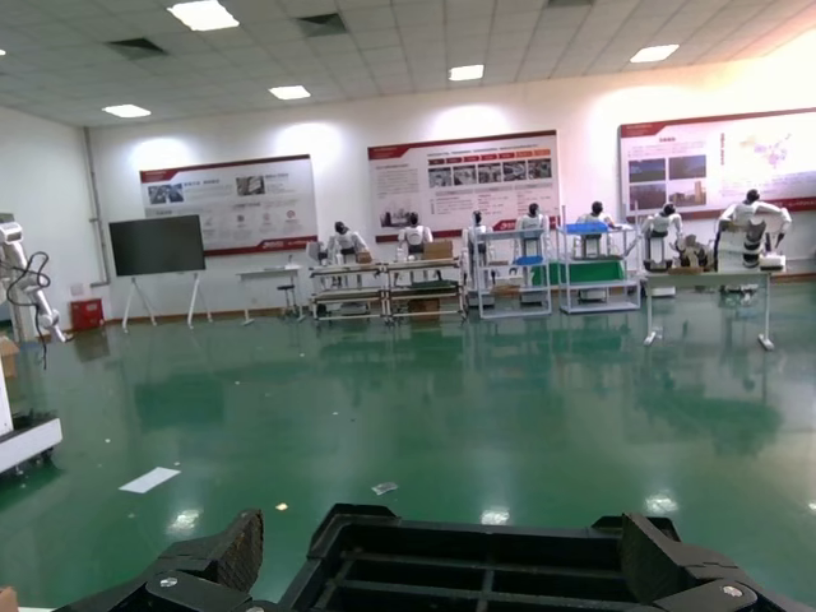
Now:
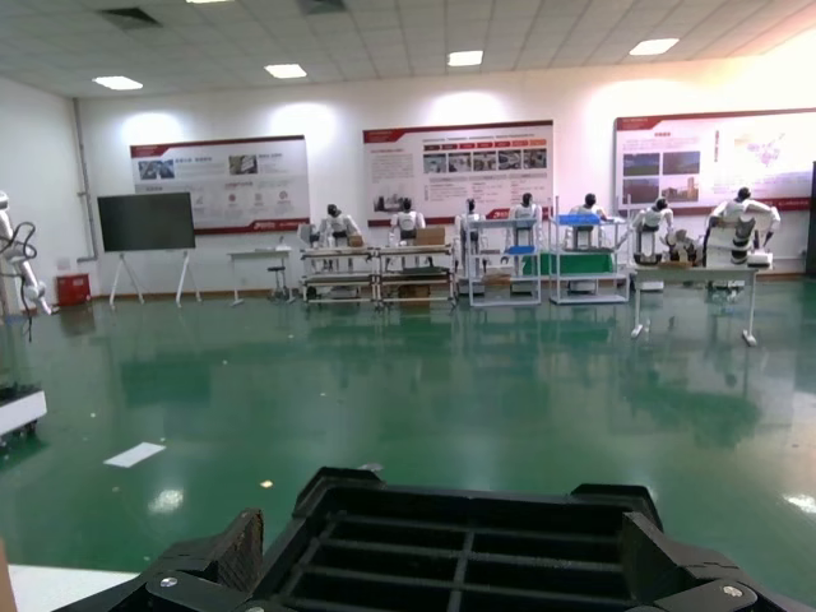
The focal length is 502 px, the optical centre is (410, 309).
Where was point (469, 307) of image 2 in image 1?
[479, 320]
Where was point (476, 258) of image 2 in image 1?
[484, 270]
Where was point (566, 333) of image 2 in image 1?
[578, 342]
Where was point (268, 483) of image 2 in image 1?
[283, 506]
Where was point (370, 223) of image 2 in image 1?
[378, 239]
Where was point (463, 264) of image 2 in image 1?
[472, 276]
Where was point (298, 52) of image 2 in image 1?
[302, 74]
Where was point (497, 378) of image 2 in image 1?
[511, 391]
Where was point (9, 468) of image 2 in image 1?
[25, 497]
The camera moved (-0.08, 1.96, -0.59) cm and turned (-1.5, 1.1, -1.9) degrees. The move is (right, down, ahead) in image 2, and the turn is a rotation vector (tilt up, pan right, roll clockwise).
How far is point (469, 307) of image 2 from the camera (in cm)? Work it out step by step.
Match in image 1: (479, 320)
Lens distortion: small
Without the rotation = (479, 320) rotated by (1.5, -1.1, 1.9) degrees = (469, 309)
Parallax in y = 309 - 307 = 2 px, too small to triangulate
Depth by eye: about 633.5 cm
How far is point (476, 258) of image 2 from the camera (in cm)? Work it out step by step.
Match in image 1: (484, 270)
Lens distortion: small
Without the rotation = (484, 270) rotated by (1.5, -1.1, 1.9) degrees = (476, 259)
Parallax in y = 259 - 258 = 1 px, too small to triangulate
Depth by eye: about 654.7 cm
